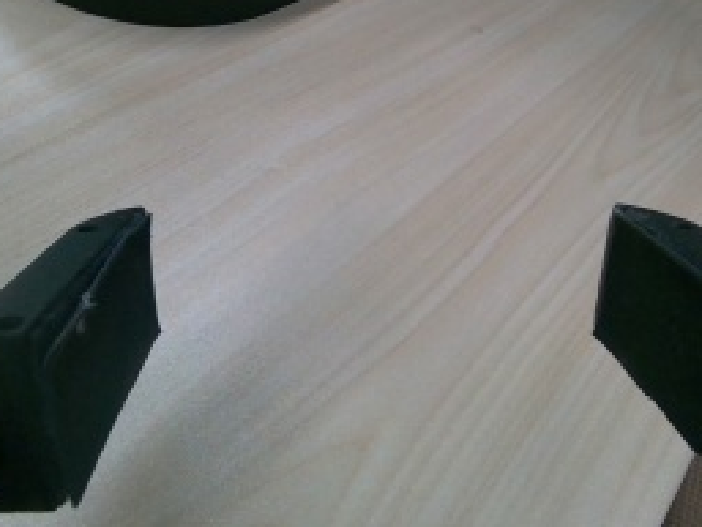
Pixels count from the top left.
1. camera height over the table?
0.151 metres
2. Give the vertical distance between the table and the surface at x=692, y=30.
0.000 metres
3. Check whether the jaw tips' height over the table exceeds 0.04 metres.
yes
